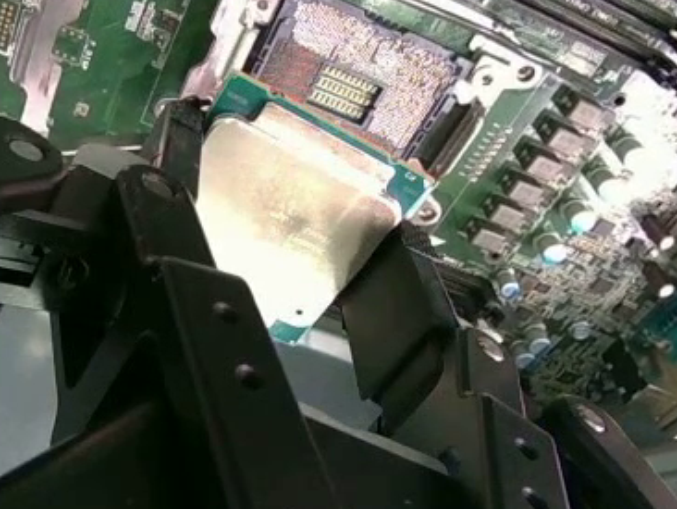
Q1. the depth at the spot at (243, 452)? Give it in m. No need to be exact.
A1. Roughly 0.07 meters.

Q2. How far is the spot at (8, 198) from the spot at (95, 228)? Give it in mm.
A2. They're about 15 millimeters apart.

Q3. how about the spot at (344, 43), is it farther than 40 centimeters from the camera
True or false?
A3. False

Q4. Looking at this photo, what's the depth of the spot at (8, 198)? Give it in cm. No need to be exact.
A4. 9 centimeters.

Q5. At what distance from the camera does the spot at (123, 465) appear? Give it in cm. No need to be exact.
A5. 7 centimeters.

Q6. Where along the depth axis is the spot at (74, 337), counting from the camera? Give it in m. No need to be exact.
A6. 0.11 meters, roughly.

